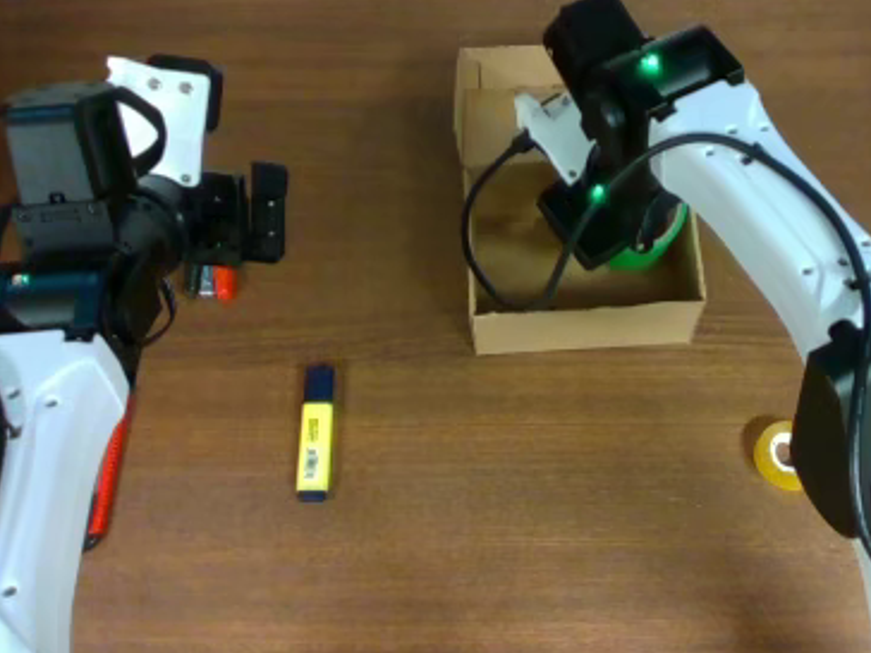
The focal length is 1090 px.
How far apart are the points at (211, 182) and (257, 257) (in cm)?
6.3
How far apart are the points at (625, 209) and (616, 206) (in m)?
0.007
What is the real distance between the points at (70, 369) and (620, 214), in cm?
39.6
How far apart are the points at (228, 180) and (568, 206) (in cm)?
24.4
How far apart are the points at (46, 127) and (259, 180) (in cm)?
17.4
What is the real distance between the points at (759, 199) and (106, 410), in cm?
34.8
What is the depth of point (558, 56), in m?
0.742
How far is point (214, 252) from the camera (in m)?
0.715
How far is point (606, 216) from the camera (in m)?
0.783
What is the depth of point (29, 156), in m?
0.567
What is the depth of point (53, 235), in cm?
58.4
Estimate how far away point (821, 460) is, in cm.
56.5
